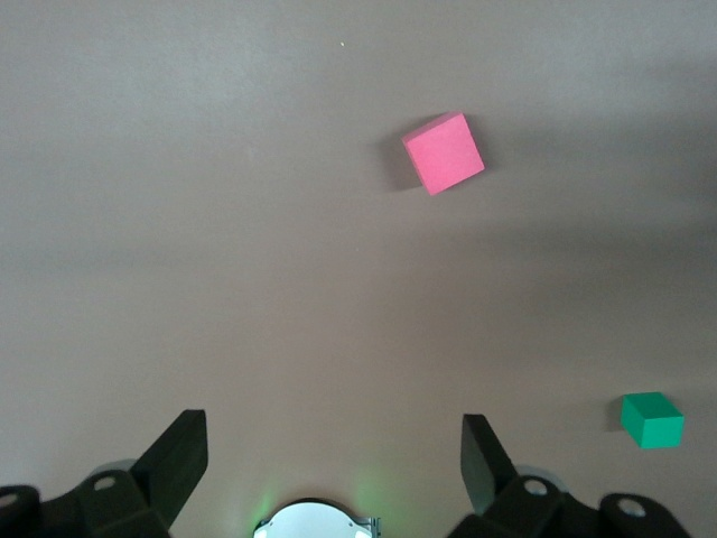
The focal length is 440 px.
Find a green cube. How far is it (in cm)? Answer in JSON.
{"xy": [653, 420], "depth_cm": 55.1}
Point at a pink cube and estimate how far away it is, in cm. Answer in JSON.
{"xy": [441, 148], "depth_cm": 42.3}
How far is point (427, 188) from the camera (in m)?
0.437
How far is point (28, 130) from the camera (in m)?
0.480
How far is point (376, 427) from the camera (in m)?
0.623
